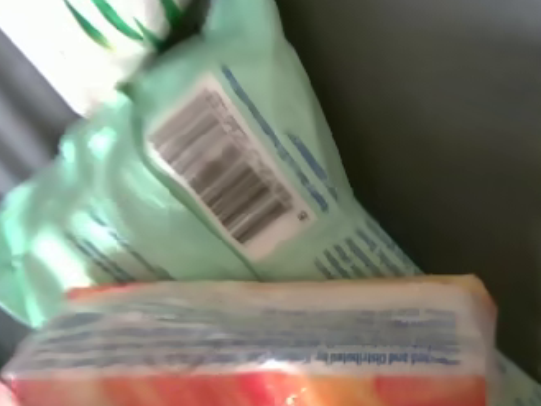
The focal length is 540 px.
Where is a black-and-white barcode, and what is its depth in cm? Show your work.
Location: (198, 140)
Opposite edges: (179, 112), (270, 224)
Span in the image = √((270 − 179)² + (224 − 112)²) = 144 px
Real span ≈ 2.4 cm
Distance from the camera = focal length × real span ÷ span in the image = 540 × 2.4 ÷ 144 = 9.0 cm
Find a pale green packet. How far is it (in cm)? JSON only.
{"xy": [189, 191], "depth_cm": 9.1}
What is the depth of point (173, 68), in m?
0.089
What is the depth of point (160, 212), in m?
0.092
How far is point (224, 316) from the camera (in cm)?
8.4
